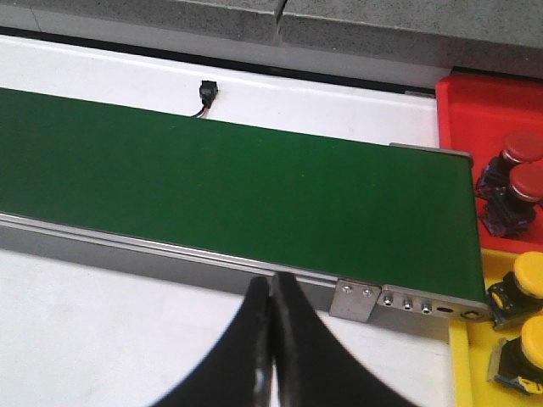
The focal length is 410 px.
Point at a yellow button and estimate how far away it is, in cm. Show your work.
Pixel: (529, 263)
Edge pixels: (528, 252), (528, 292)
Size in the image = 292 − 252 = 40 px
Actual size ≈ 3.2 cm
Depth = focal length × actual size ÷ size in the image = 410 × 3.2 ÷ 40 = 32.8 cm
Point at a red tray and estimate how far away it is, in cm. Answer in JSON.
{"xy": [479, 108], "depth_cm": 52.7}
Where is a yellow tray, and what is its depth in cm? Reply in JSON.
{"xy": [472, 339], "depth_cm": 35.4}
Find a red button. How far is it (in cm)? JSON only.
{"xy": [523, 146], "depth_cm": 38.7}
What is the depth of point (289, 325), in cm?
8.6
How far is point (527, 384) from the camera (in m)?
0.301
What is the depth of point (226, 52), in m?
0.572
